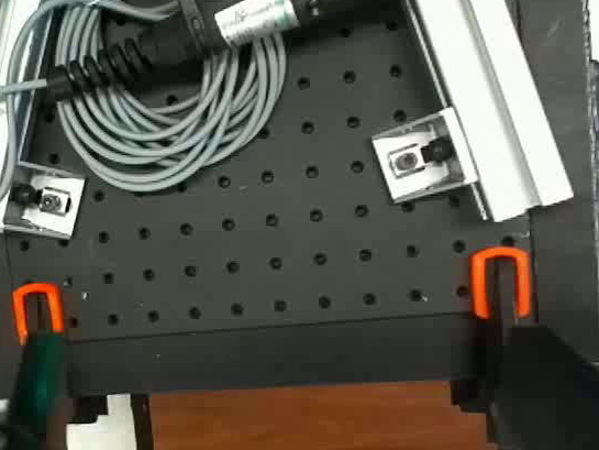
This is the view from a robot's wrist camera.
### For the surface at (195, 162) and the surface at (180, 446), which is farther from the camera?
surface at (180, 446)

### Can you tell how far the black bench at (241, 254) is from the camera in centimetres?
49.7

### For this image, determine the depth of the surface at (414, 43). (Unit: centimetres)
48.8

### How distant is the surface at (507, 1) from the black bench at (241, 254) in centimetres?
20.4

